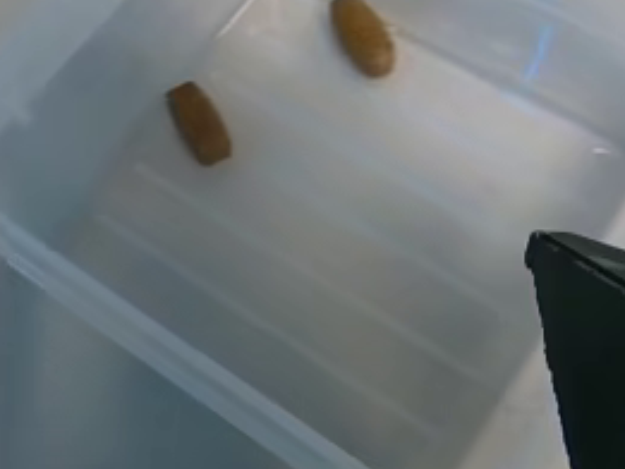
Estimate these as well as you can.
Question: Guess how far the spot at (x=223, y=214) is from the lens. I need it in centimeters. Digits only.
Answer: 19

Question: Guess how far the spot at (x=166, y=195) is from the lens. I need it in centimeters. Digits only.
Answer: 19

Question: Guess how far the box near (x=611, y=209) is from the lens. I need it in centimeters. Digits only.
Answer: 18

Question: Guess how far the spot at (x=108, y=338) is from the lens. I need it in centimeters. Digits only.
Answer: 17

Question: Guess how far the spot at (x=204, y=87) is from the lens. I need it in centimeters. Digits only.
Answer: 20

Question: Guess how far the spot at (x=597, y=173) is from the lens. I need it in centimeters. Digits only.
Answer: 19

